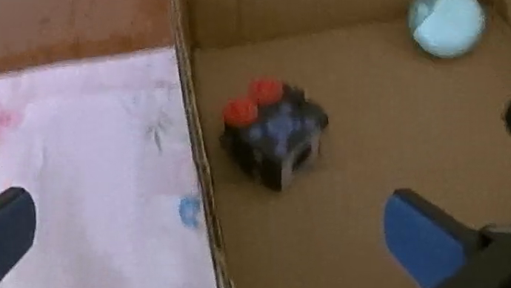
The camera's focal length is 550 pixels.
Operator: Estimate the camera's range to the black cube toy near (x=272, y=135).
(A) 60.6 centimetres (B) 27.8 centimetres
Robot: B
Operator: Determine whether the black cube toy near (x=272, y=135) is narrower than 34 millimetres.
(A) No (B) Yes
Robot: A
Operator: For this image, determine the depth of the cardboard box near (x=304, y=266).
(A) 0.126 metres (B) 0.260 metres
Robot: B
